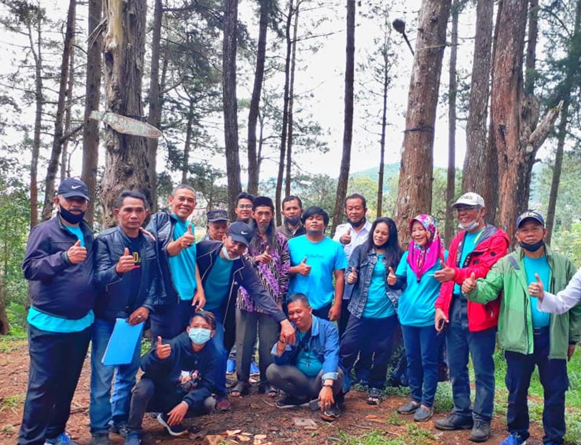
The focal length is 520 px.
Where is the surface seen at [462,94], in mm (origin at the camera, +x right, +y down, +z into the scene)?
(5882, -4368, 17478)

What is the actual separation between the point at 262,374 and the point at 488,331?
2378 millimetres

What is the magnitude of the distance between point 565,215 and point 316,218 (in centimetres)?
4864

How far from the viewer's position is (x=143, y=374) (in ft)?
14.2

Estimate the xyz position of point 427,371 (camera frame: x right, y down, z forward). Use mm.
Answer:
(1326, 1433, 4913)

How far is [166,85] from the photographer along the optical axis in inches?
714

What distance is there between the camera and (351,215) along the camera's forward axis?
5922 millimetres

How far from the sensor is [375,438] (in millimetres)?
4263

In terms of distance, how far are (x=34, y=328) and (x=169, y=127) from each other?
14.0m

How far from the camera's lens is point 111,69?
5593mm

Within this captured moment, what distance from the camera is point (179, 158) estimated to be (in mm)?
16816

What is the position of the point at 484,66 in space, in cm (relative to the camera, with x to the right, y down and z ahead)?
(429, -344, 1126)

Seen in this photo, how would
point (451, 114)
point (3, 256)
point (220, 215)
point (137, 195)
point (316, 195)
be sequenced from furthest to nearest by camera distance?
point (316, 195) → point (451, 114) → point (3, 256) → point (220, 215) → point (137, 195)

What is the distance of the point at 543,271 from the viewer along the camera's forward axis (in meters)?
4.12

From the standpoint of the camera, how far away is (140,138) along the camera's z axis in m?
5.99

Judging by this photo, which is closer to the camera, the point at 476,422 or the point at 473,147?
the point at 476,422

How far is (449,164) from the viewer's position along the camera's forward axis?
1896cm

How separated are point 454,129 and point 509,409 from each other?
55.9ft

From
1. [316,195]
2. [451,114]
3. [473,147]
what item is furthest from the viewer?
[316,195]

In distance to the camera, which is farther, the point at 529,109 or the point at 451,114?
the point at 451,114

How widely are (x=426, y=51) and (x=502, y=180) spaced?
1.88 m

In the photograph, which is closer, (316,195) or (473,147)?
(473,147)

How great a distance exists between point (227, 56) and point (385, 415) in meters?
7.71
